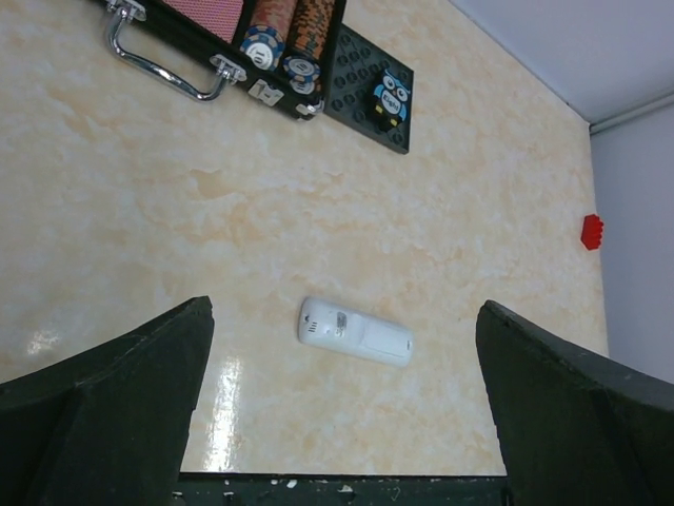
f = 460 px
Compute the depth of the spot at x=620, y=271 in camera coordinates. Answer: 908 mm or so.
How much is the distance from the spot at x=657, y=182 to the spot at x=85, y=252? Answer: It's about 1009 mm.
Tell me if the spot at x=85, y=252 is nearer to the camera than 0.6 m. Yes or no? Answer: Yes.
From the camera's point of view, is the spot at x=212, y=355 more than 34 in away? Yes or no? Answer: No.
